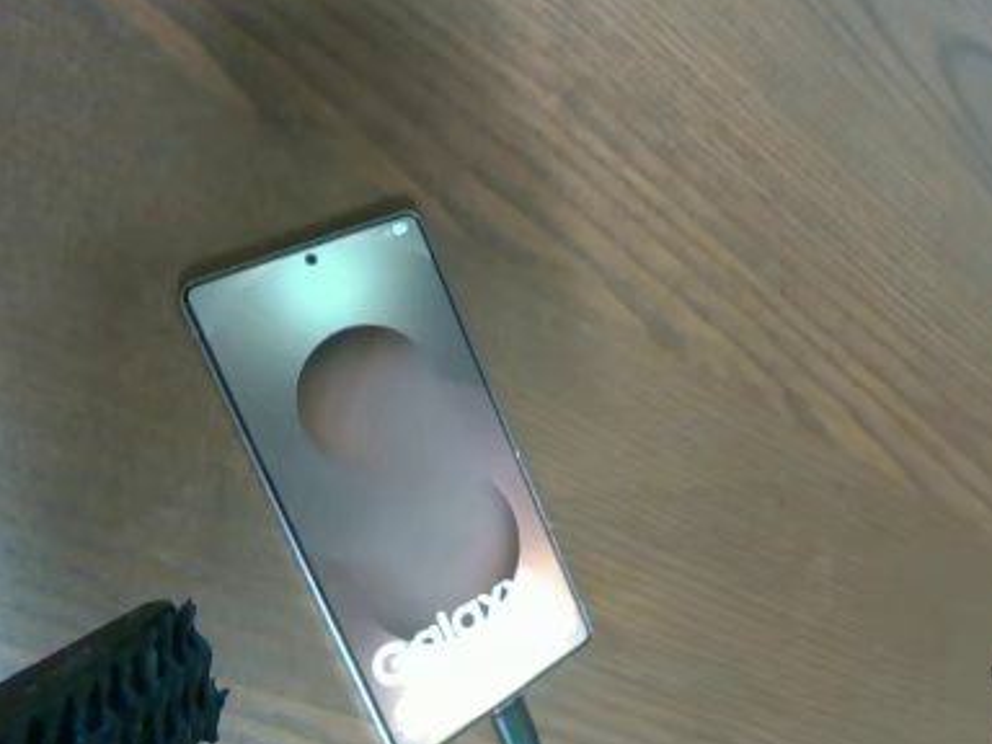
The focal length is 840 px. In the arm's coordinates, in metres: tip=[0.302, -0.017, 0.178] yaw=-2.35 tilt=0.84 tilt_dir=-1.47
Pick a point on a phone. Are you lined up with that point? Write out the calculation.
Phone: at (331, 331)
Spot straight below the gripper: (244, 547)
Offset right in the image ≈ 0.018 m
Offset up in the image ≈ 0.066 m
Image right, in the arm's axes = (cos(yaw), sin(yaw)) = (cos(-2.35), sin(-2.35)) = (-0.703, -0.711)
Image up, in the arm's axes = (-sin(yaw), cos(yaw)) = (0.711, -0.703)
Move = offset right × image right + offset up × image up = 0.018 × (-0.703, -0.711) + 0.066 × (0.711, -0.703) = (0.034, -0.059) m
Goal = tip + move = (0.302, -0.017) + (0.034, -0.059) = (0.336, -0.076) m
Distance to move = √(0.034² + (-0.059)²) = 0.068 m
Lined up (within 0.02 m)? 0.068 ≥ 0.02, so no
